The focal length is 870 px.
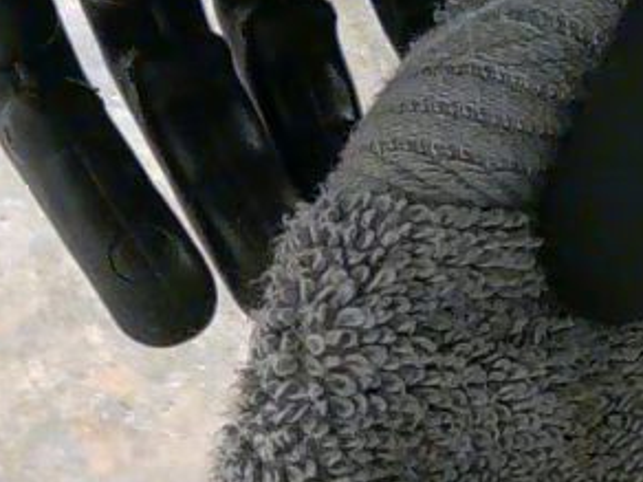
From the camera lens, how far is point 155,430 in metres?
0.674

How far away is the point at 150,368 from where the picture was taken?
668 mm

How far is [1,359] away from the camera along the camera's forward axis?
64.0cm

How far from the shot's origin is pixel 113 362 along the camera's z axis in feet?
2.167

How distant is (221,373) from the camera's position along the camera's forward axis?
0.683m

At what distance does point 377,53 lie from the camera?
693mm

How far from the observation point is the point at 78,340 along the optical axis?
2.144ft
